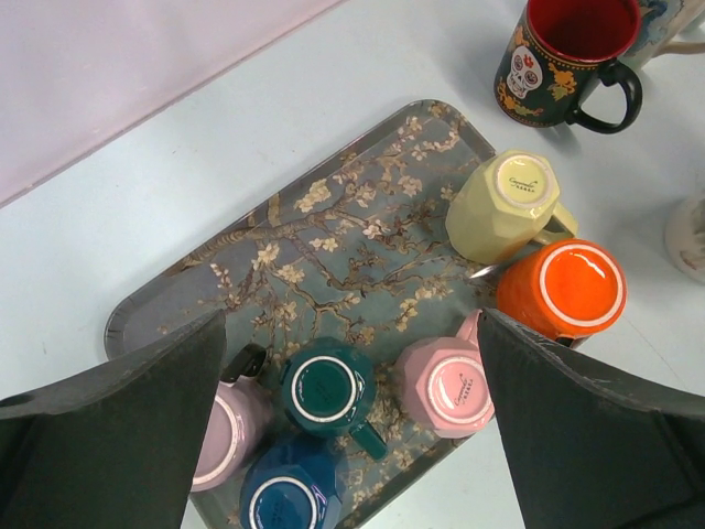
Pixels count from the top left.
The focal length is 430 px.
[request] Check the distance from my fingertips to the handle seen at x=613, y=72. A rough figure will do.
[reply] about 39 centimetres
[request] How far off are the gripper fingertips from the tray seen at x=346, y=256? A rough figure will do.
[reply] about 30 centimetres
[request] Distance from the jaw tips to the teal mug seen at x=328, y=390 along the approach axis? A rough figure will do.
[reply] about 5 centimetres
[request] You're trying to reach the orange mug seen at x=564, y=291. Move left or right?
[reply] right
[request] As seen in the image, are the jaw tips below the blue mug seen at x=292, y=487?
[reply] no
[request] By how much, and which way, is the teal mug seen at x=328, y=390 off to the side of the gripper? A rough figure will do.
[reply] left: 2 centimetres
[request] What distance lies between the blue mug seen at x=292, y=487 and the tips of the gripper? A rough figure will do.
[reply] about 21 centimetres
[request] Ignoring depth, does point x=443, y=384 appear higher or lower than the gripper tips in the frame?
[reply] lower
